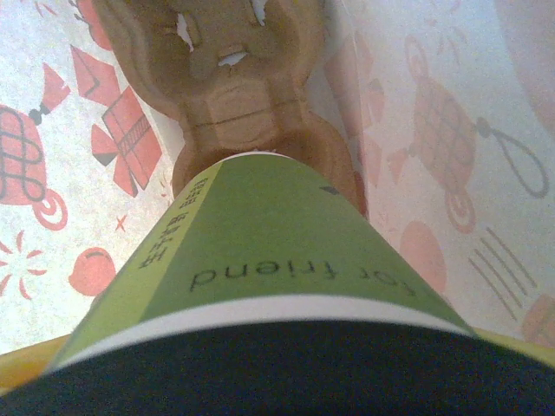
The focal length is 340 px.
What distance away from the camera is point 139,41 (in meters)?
0.18

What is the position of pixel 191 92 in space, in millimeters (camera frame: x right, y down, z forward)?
(-46, -65, 188)

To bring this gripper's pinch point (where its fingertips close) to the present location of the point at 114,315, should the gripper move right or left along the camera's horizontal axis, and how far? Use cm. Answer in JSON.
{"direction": "left", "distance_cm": 2.5}

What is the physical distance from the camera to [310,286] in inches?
1.91

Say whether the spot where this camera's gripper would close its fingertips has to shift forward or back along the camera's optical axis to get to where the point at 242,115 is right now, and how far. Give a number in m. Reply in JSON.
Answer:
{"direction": "forward", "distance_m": 0.098}

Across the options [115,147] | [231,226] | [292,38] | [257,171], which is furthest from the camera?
[115,147]

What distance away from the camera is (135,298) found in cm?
5.1

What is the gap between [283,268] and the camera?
2.04 inches

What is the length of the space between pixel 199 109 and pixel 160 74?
0.092 feet

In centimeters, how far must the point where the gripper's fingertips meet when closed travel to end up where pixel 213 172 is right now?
5.0

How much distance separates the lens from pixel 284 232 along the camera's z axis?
0.06 meters

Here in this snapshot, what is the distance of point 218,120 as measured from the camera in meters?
0.19

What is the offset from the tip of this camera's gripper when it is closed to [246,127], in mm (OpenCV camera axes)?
(-17, -81, 100)

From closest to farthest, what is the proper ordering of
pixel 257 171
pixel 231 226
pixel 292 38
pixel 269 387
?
pixel 269 387
pixel 231 226
pixel 257 171
pixel 292 38

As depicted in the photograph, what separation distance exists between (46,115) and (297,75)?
14.5cm

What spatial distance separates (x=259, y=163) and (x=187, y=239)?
1.72 inches

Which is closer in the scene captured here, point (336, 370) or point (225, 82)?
point (336, 370)

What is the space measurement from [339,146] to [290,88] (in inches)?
1.70

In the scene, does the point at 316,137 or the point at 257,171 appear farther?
the point at 316,137

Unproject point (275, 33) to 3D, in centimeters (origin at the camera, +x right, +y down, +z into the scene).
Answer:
(0.1, -9.9, 19.0)

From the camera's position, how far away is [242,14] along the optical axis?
18.7 centimetres

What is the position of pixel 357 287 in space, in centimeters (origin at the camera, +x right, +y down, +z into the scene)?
(1.3, 1.2, 5.1)

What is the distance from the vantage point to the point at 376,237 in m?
0.07

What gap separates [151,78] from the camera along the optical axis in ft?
0.60

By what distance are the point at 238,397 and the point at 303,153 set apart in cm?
17.7

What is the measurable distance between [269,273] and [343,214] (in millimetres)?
32
